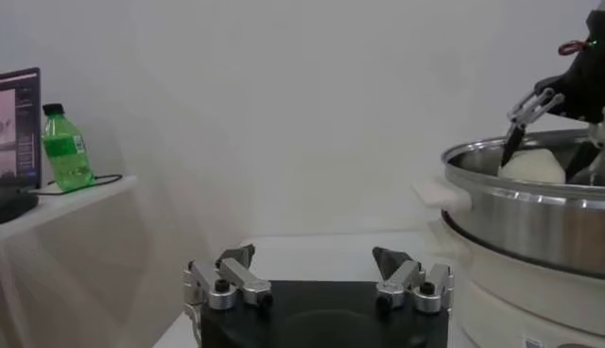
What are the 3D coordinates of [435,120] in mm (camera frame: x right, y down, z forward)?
(264, -110, 623)

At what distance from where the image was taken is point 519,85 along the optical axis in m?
0.576

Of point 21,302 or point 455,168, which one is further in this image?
point 21,302

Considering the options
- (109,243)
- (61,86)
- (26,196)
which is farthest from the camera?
(109,243)

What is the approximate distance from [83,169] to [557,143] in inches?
32.13

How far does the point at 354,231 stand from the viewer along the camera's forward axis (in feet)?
2.359

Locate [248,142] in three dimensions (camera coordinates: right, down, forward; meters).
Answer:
(-0.130, -0.076, 0.720)

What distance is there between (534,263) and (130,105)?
83.3cm

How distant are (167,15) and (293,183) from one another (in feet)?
1.528

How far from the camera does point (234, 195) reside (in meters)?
0.764

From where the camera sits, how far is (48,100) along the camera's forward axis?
80.5cm

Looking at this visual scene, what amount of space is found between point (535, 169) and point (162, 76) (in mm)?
740

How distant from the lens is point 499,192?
0.277 meters

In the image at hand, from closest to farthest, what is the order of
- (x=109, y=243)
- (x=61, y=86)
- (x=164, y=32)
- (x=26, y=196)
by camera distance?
(x=26, y=196), (x=164, y=32), (x=61, y=86), (x=109, y=243)

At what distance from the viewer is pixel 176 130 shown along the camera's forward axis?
751 mm

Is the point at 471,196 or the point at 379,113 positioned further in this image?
the point at 379,113

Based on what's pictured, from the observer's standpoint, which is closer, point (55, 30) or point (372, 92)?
point (372, 92)

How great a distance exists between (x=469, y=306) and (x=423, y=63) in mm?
444

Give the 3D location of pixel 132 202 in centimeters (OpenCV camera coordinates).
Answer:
(-46.3, 7.4, 83.5)

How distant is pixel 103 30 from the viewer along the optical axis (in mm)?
723

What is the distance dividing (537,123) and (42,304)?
4.879 feet

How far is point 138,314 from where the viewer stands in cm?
94.7

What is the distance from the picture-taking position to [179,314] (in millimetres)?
912
